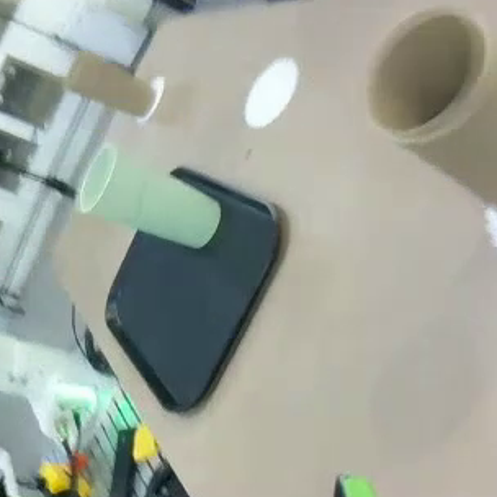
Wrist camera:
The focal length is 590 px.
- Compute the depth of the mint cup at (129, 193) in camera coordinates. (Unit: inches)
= 25.5
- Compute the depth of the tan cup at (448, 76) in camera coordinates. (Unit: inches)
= 12.2
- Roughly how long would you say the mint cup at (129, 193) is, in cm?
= 17.3
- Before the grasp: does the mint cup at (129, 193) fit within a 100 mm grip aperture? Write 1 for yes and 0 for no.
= 1
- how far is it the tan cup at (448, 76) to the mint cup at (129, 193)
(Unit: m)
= 0.398
